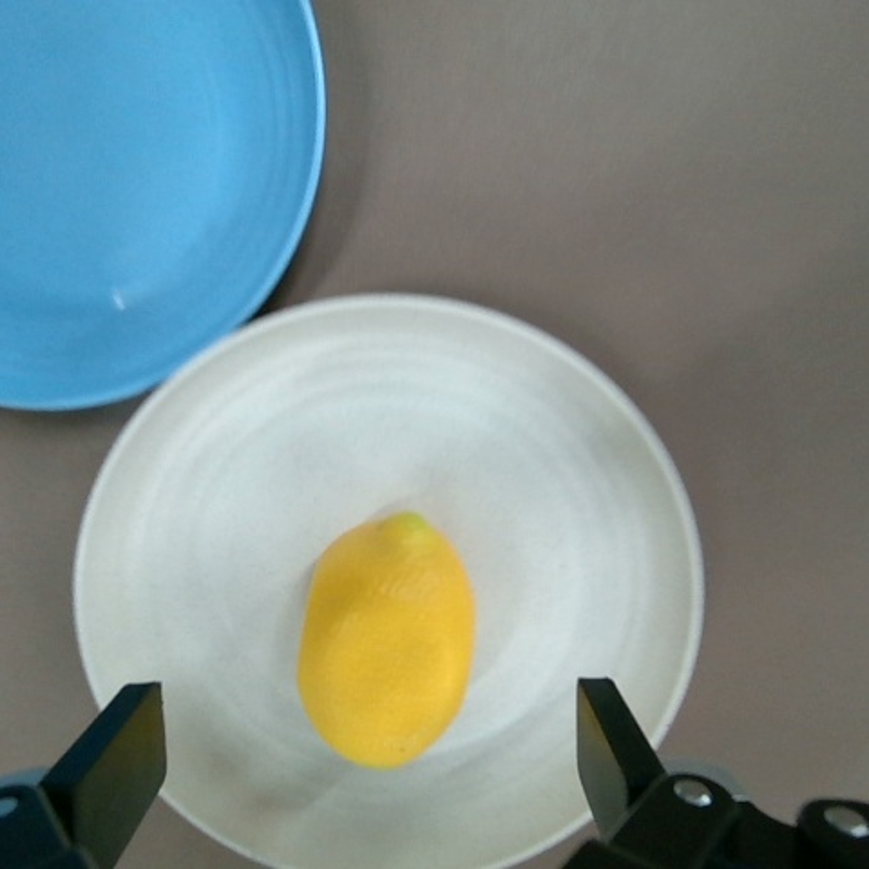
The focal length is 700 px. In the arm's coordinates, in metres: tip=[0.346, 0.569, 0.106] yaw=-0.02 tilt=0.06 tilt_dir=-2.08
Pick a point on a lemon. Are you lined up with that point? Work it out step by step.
Lemon: at (390, 616)
Where the gripper would land: (385, 601)
Offset right in the picture ≈ 0.002 m
Offset up in the picture ≈ -0.004 m
Picture right, in the arm's axes = (cos(yaw), sin(yaw)) = (cos(-0.02), sin(-0.02)) = (1.000, -0.020)
Picture up, in the arm's axes = (-sin(yaw), cos(yaw)) = (0.020, 1.000)
Move = offset right × picture right + offset up × picture up = 0.002 × (1.000, -0.020) + (-0.004) × (0.020, 1.000) = (0.002, -0.004) m
Goal = tip + move = (0.346, 0.569) + (0.002, -0.004) = (0.348, 0.565) m
Length of the move = √(0.002² + (-0.004)²) = 0.004 m
Lined up (within 0.02 m)? 0.004 < 0.02, so yes
